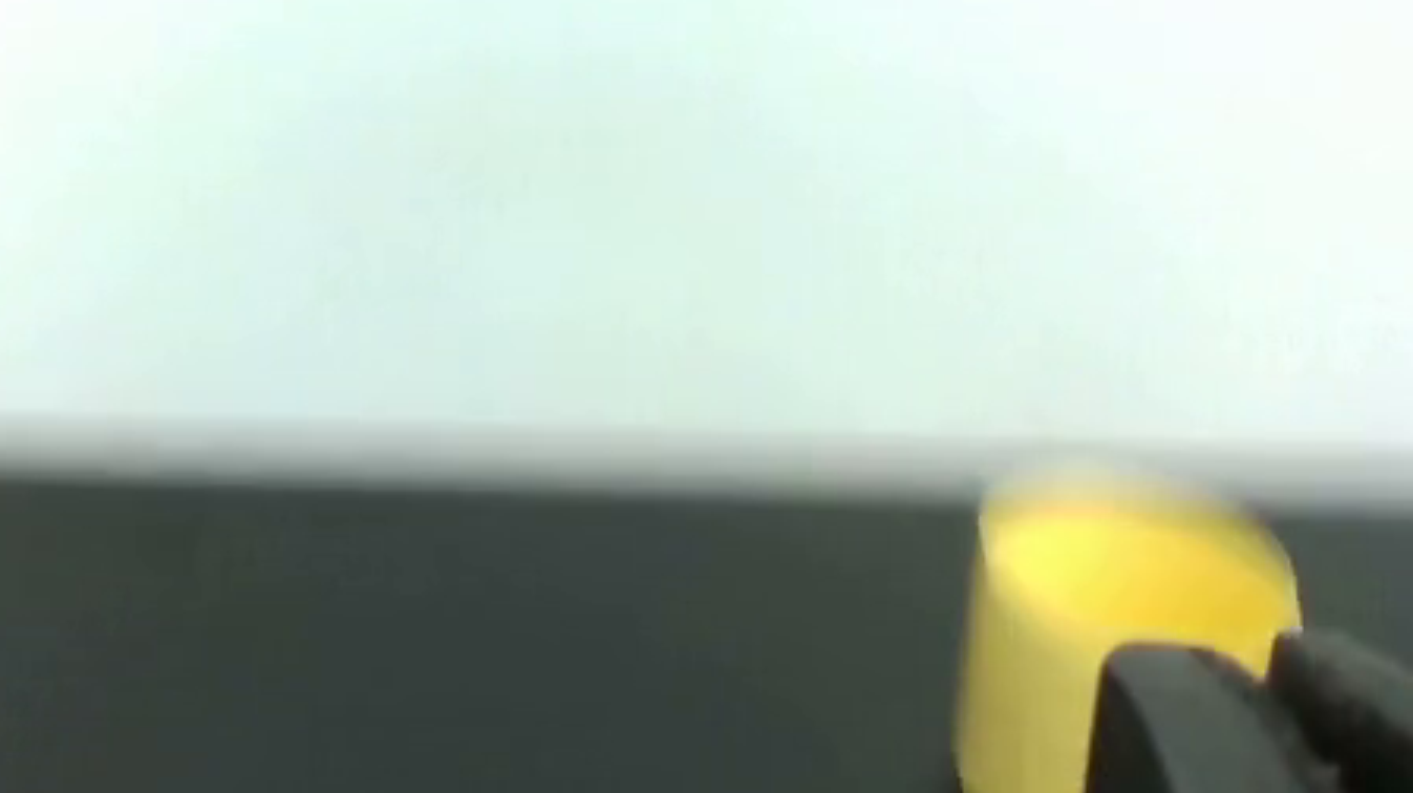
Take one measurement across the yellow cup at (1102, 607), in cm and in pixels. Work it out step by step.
Actual size: about 9.9 cm
Edge pixels: (957, 769), (1202, 498)
Size in pixels = sqrt((1202 - 957)^2 + (769 - 498)^2) = 365 px
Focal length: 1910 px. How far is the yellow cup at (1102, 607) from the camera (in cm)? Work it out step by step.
Depth = focal length * actual size / size in pixels = 1910 * 9.9 / 365 = 51.8 cm
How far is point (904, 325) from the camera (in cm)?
67.5
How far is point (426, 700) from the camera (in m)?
0.548
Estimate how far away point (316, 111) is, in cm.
61.1
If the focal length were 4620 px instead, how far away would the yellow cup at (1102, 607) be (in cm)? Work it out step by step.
Depth = focal length * actual size / size in pixels = 4620 * 9.9 / 365 = 125.3 cm
